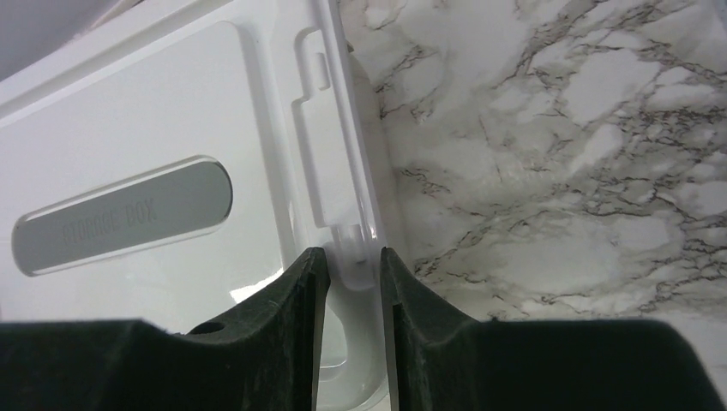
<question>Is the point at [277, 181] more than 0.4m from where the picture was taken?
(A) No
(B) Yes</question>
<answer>(A)</answer>
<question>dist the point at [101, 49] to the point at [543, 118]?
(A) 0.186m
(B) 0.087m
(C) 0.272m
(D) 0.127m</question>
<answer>(C)</answer>
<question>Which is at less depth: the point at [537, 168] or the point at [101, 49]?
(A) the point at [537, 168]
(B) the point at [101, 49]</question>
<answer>(B)</answer>
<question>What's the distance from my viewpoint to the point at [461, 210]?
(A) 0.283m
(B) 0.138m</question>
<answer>(A)</answer>
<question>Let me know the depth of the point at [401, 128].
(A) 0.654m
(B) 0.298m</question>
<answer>(B)</answer>
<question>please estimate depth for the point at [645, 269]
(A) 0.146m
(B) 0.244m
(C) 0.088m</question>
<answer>(B)</answer>
